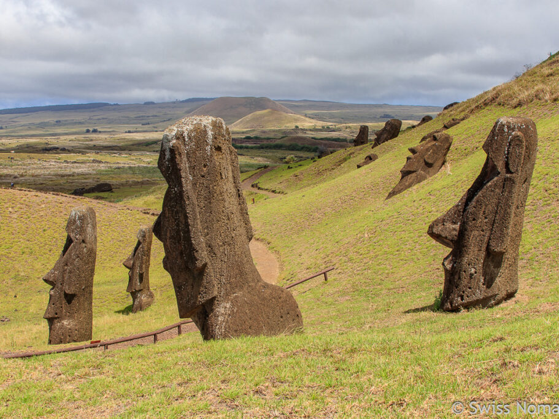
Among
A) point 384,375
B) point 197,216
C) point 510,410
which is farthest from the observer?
point 197,216

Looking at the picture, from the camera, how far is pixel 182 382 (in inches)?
253

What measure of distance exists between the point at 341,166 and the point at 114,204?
23.7m

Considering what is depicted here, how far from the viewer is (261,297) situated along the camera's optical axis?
936 cm

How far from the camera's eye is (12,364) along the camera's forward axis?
7.56 m

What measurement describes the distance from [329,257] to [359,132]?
1638 inches

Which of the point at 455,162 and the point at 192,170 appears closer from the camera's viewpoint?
the point at 192,170

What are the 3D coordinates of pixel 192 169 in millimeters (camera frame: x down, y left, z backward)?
(-752, 1608, -8703)

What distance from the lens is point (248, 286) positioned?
9.27 m

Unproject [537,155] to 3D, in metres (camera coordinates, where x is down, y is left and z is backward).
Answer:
(-2.28, -10.90, -19.91)

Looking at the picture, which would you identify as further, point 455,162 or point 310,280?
point 455,162

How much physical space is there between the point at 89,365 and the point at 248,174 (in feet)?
209

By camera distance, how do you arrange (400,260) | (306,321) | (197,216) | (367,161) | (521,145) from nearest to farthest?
1. (197,216)
2. (521,145)
3. (306,321)
4. (400,260)
5. (367,161)

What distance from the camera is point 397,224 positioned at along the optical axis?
21.5 m

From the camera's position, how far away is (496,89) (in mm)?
42132

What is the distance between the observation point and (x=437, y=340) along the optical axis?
7290 millimetres

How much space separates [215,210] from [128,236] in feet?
82.7

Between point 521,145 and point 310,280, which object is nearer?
point 521,145

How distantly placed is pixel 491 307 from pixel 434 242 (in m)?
7.62

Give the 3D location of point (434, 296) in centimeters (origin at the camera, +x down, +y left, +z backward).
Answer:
(250, -445, -1350)

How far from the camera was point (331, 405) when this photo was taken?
17.6 feet

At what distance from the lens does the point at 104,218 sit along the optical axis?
34.0m

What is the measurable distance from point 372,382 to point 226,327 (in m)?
3.74
